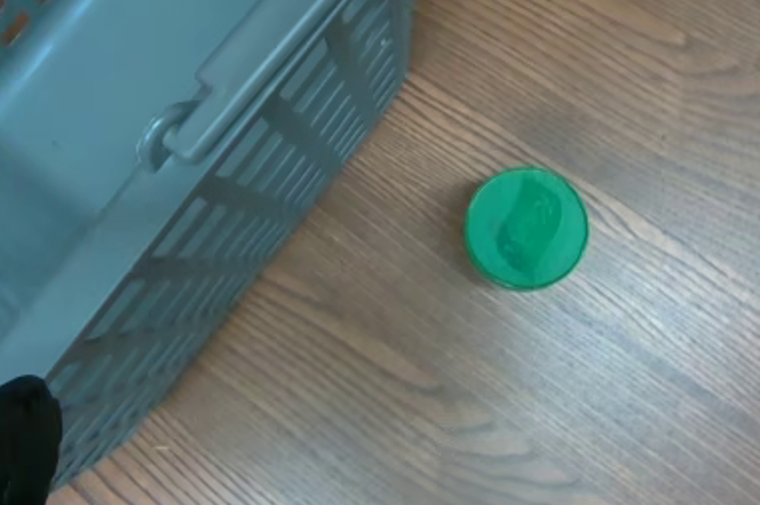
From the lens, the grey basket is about 18 inches away.
